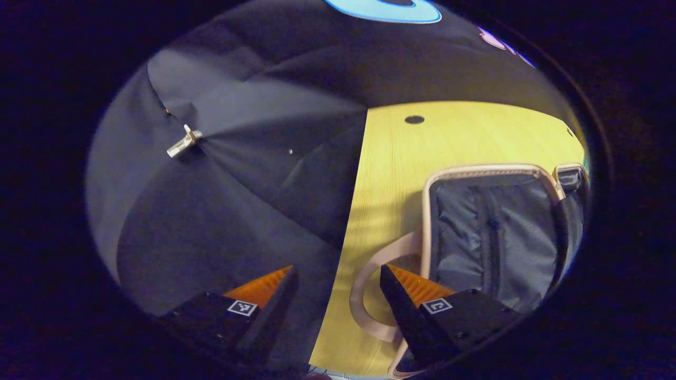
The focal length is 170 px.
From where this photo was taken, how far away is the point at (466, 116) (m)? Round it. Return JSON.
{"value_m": 0.32}
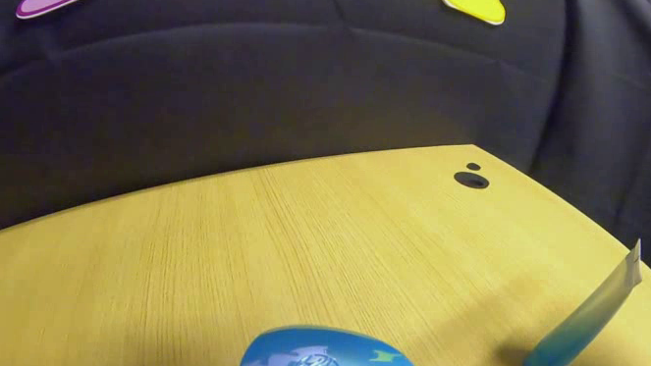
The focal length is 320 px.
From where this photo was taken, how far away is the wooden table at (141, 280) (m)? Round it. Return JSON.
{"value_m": 0.25}
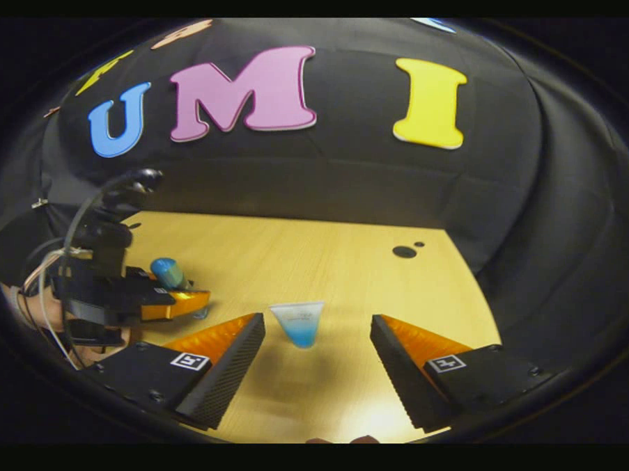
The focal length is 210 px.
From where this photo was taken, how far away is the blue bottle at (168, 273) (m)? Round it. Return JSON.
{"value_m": 0.21}
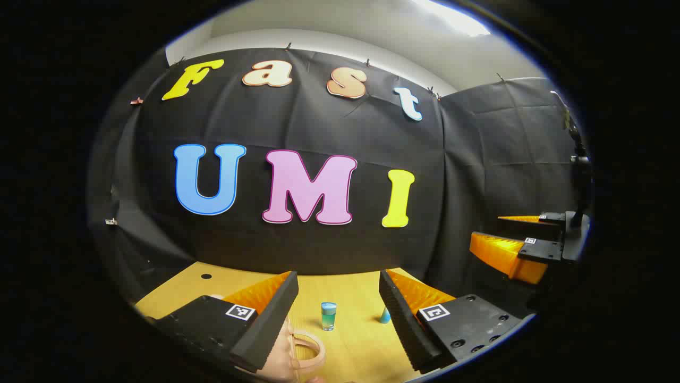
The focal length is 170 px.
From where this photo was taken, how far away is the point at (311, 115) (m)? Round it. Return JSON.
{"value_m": 0.63}
